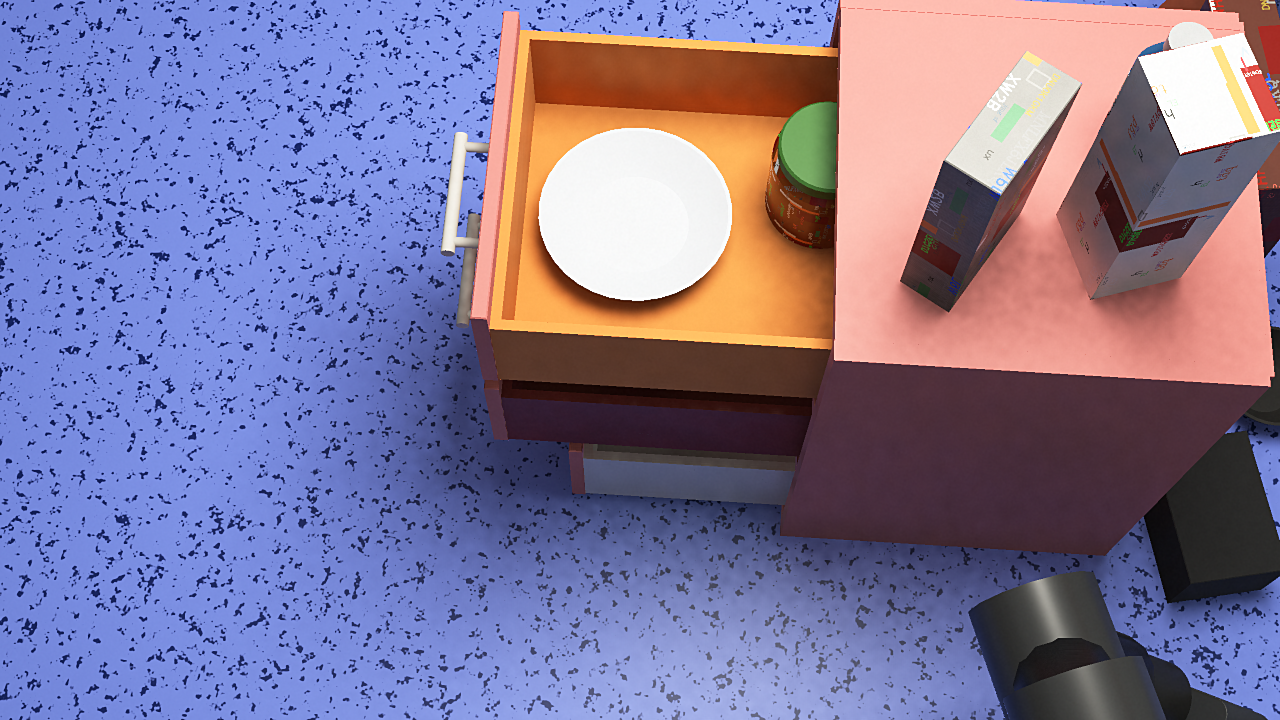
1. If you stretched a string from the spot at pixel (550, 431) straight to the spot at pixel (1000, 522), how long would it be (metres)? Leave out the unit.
0.41
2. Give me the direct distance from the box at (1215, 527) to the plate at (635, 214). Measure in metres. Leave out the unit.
0.60
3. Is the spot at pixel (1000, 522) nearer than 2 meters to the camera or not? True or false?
True
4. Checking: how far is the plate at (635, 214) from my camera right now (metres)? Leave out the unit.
1.36
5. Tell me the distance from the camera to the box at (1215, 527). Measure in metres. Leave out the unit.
1.50
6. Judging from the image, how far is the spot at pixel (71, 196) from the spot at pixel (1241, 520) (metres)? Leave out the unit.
1.17
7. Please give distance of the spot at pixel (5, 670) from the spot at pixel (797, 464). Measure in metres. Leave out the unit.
0.74
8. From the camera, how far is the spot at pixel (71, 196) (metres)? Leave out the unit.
1.70
